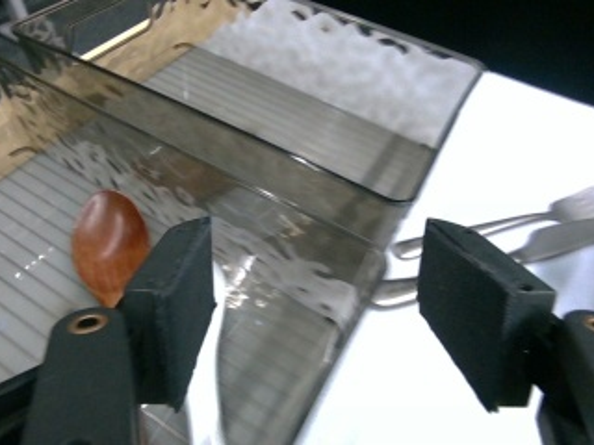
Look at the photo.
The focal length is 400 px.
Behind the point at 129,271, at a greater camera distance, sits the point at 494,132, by 13 cm.
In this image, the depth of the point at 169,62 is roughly 36 cm.
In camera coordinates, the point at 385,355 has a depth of 22 cm.
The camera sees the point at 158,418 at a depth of 18 cm.
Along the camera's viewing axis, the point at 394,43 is 29 cm out.
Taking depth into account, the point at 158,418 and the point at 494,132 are 33 cm apart.
